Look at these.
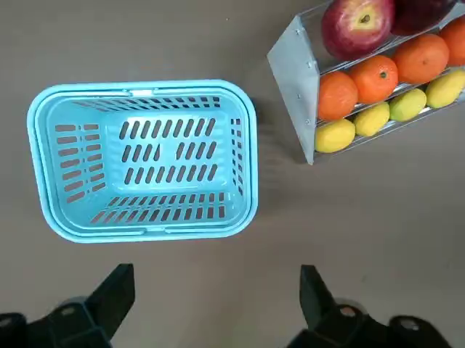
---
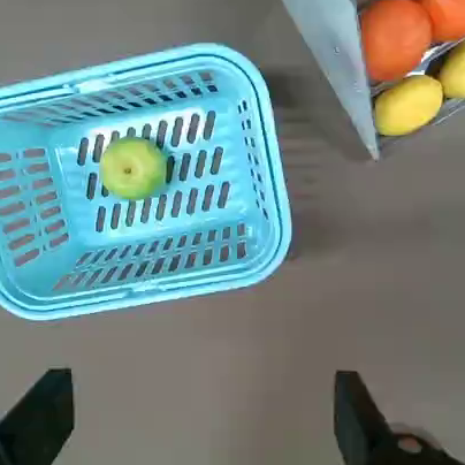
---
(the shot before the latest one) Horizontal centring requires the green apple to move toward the left.
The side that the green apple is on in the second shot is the left.
